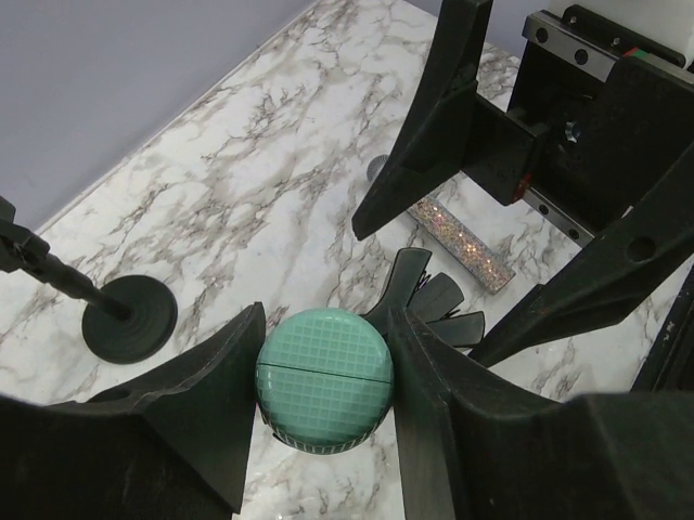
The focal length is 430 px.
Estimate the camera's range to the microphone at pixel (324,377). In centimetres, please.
10.7
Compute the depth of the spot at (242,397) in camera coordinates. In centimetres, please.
11.2
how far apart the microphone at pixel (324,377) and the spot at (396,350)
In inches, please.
1.0
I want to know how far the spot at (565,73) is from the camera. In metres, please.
0.182
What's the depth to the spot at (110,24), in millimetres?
495
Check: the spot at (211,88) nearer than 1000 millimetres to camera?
Yes.
